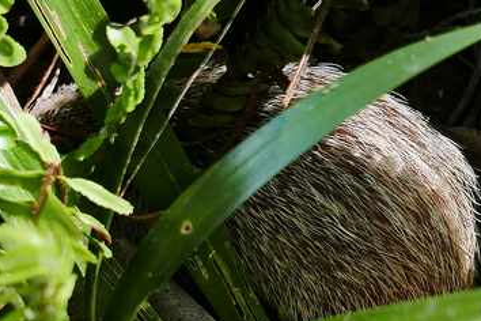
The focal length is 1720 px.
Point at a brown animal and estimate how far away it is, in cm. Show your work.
Pixel: (351, 212)
Opposite edges: (45, 123), (477, 237)
Size in the image = sqrt((477 - 45)**2 + (237 - 123)**2) = 447 px
True size ~ 25.4 cm
Depth = focal length * true size / size in the image = 1720 * 25.4 / 447 = 97.7 cm
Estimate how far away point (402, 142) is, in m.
0.983
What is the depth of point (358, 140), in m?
0.976
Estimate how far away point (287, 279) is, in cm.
98.8
